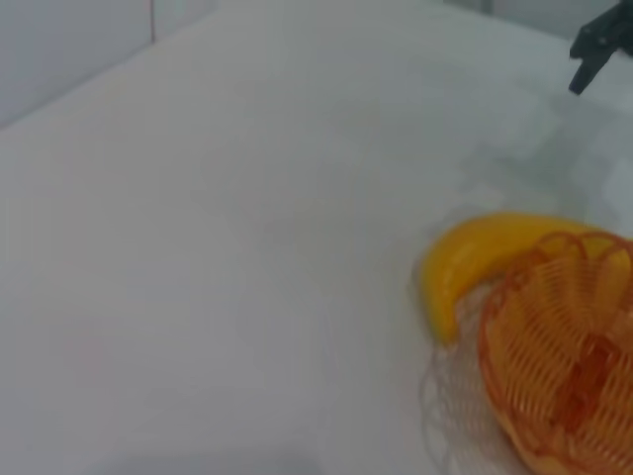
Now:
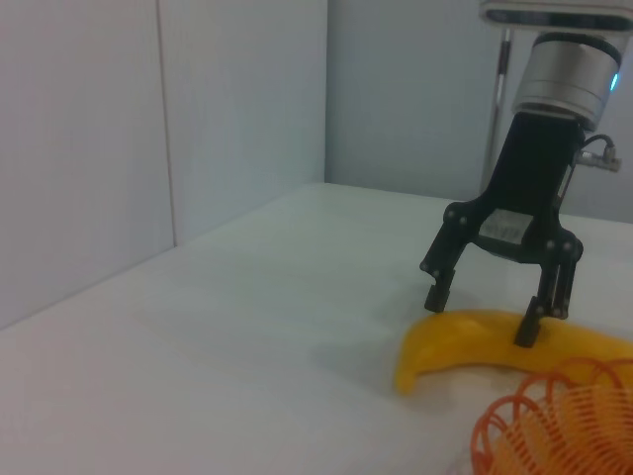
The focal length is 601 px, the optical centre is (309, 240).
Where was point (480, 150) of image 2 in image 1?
out of view
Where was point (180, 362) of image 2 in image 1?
[178, 200]
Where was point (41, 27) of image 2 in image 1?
out of view
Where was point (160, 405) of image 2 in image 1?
[164, 249]
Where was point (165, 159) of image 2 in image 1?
out of view
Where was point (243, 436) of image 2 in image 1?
[250, 290]
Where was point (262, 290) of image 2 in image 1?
[255, 115]
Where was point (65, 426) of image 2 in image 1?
[70, 267]
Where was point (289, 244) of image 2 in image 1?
[279, 55]
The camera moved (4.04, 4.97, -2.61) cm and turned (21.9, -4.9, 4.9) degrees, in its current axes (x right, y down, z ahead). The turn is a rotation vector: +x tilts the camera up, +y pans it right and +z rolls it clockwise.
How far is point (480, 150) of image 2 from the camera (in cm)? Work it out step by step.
Match in image 1: out of view, so can't triangulate
Depth ~ 83.0 cm
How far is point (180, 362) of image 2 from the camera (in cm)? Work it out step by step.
Match in image 1: (178, 200)
Lens distortion: small
Corrected for the turn = (178, 200) rotated by (-21.9, 4.9, -4.9) degrees = (233, 445)
Shift in y = 445 - 362 = 83 px
Pixels from centre = 445 - 240 = 205 px
Depth = (focal length * move down - pixels from centre * move ahead) / shift = (601 * 4.97 - 205 * (-2.61)) / 83 = (2986.97 - (-535.05)) / 83 = 3522.02 / 83 = 42.4 cm
